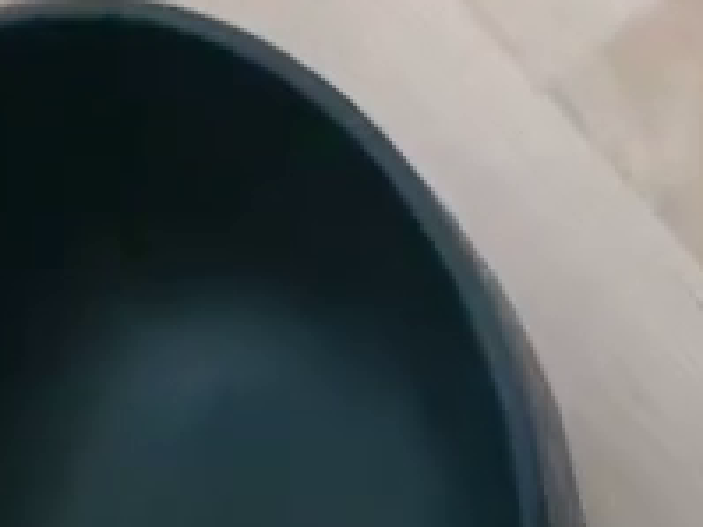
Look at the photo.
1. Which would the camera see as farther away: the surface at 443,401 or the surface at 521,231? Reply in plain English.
The surface at 521,231 is deeper.
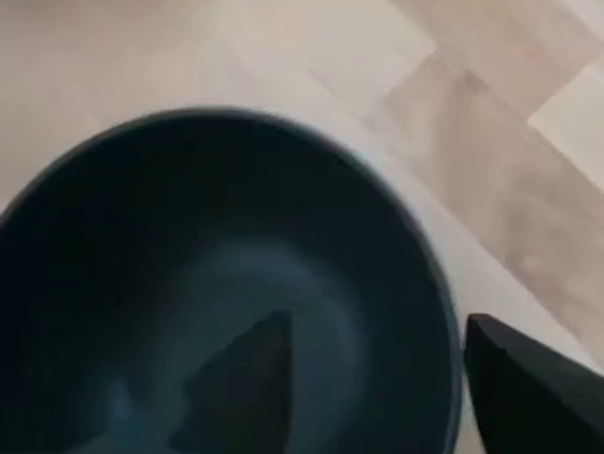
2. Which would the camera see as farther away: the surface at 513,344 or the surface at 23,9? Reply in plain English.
The surface at 23,9 is deeper.
